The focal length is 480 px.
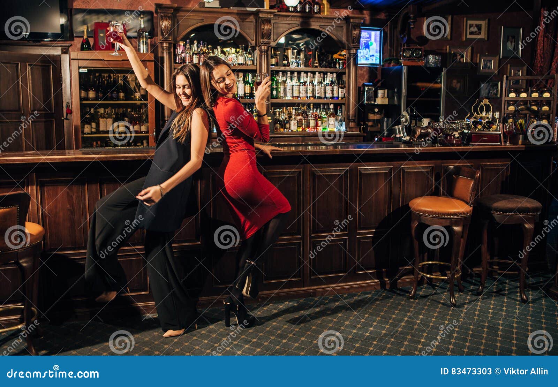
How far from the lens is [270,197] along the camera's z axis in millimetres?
2988

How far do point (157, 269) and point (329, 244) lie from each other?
1.39 m

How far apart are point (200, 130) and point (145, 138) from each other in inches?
133

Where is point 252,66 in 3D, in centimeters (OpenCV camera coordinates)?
(-33, -159, 595)

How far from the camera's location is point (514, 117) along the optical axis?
13.5 ft

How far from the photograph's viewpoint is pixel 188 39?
5883 mm

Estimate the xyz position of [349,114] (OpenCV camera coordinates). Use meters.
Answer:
(0.94, -1.05, 6.34)

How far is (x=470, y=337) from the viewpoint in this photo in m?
2.98

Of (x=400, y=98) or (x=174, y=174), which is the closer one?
(x=174, y=174)

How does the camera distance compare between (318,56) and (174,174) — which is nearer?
(174,174)

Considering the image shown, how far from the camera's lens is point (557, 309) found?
136 inches

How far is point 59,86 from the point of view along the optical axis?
5.98 metres

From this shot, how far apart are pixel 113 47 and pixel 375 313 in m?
4.44

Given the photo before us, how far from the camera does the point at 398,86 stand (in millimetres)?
6832

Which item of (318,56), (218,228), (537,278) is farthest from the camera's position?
(318,56)

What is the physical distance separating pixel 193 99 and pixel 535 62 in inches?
274

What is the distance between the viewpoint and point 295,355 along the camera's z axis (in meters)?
2.73

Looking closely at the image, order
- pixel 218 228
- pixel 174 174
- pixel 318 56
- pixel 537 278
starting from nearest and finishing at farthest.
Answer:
1. pixel 174 174
2. pixel 218 228
3. pixel 537 278
4. pixel 318 56

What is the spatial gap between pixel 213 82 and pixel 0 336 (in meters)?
2.07

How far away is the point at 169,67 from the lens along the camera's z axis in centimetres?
564

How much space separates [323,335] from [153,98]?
392 cm

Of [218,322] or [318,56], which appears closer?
[218,322]

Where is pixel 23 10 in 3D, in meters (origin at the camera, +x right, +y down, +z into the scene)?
(-3.15, -2.25, 5.86)
